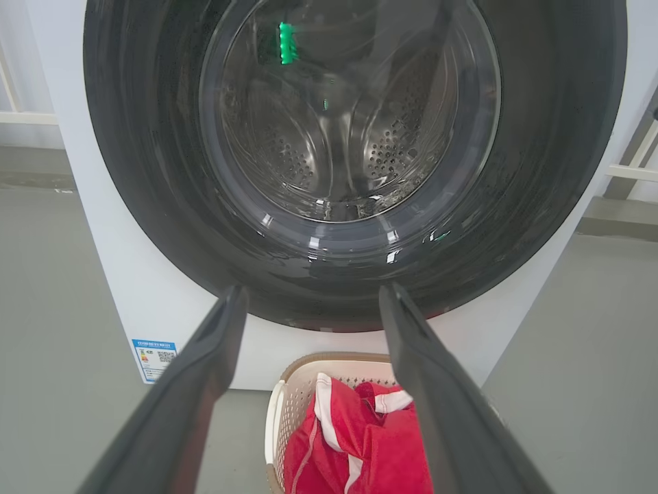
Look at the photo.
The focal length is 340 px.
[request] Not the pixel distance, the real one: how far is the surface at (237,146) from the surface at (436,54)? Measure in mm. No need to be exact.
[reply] approx. 233 millimetres
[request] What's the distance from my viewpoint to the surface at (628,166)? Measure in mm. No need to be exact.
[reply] approx. 1453 millimetres
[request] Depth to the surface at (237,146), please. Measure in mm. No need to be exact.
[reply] approx. 395 millimetres
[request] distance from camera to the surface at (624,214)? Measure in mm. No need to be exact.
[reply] approx. 1433 millimetres
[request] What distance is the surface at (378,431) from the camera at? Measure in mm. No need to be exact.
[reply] approx. 441 millimetres
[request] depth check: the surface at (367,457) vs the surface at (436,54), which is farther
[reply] the surface at (367,457)
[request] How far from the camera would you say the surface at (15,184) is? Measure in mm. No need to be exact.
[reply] approx. 1256 millimetres
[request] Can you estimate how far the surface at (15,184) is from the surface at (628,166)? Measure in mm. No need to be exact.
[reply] approx. 2575 millimetres
